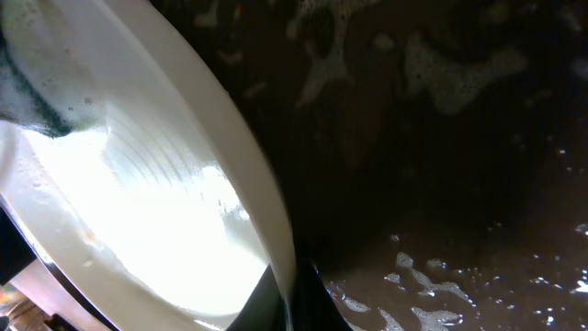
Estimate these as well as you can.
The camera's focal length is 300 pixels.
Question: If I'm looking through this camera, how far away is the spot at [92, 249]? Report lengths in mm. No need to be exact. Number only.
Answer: 173

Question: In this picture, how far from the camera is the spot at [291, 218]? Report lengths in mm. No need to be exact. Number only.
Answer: 85

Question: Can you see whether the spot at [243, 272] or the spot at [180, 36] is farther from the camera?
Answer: spot at [243, 272]

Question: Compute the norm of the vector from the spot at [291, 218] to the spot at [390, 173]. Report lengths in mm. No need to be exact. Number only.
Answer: 33

